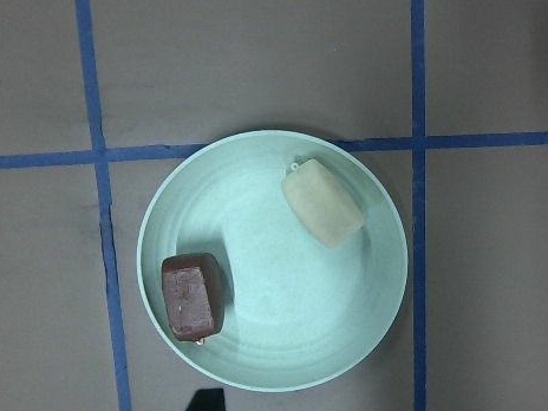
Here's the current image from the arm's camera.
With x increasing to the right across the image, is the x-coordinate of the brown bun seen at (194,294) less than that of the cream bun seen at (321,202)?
yes
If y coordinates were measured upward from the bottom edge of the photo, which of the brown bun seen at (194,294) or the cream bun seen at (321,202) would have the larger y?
the cream bun
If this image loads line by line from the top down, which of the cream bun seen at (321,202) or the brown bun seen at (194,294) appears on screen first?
the cream bun
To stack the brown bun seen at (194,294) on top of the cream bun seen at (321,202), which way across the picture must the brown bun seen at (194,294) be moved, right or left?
right
